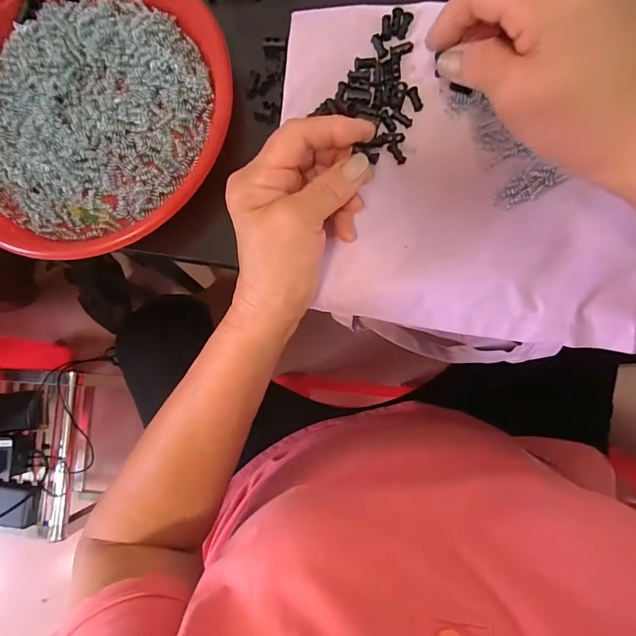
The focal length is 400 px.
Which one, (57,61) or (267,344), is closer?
(267,344)

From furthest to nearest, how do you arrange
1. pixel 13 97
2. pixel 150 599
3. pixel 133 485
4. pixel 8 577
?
1. pixel 8 577
2. pixel 13 97
3. pixel 133 485
4. pixel 150 599

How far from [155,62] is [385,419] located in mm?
387

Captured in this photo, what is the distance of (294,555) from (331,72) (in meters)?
0.330

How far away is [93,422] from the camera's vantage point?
93.3 centimetres

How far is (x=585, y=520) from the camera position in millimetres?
217

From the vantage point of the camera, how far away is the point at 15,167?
11.96 inches

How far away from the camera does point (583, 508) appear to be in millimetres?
225

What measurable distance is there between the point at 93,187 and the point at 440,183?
26.3cm

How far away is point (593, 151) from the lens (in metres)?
0.225

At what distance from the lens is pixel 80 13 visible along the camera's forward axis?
31.8 centimetres

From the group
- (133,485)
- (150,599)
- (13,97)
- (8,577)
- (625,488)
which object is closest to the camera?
(150,599)

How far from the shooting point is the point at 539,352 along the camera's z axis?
305mm

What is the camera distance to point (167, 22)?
12.67 inches

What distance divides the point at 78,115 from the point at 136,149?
54mm

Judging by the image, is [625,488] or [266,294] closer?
[266,294]

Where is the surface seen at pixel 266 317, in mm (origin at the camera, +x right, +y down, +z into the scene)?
(-33, 0, 247)

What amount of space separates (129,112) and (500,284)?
1.002ft

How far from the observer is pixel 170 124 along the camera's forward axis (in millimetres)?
314

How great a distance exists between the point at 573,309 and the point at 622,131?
0.379 ft

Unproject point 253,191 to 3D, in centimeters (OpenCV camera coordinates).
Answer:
(-3.8, -7.1, 23.1)

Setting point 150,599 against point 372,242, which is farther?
point 372,242

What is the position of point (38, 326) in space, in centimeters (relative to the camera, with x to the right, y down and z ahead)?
(-85.5, 2.8, 115.0)
